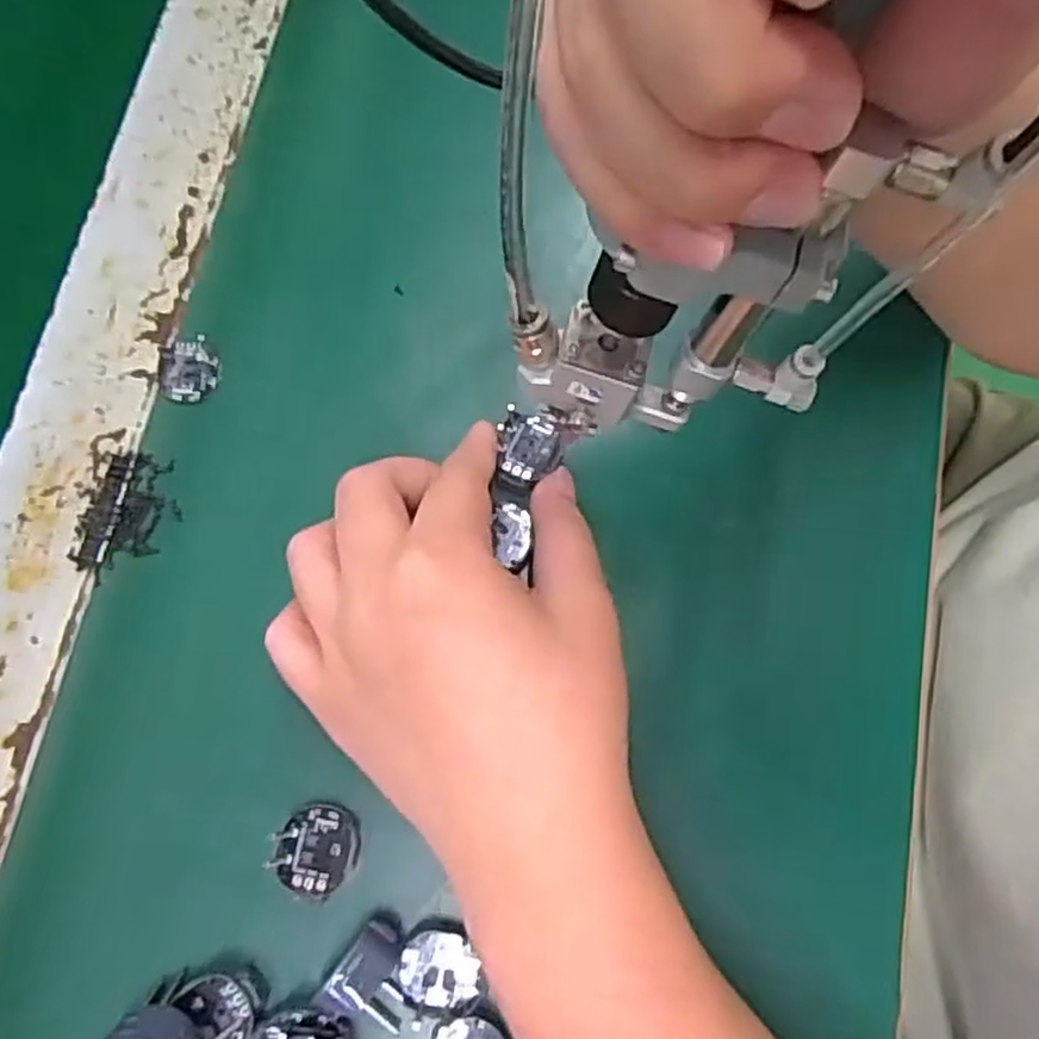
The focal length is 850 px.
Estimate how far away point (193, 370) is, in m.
0.32
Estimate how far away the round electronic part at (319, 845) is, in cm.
28.0
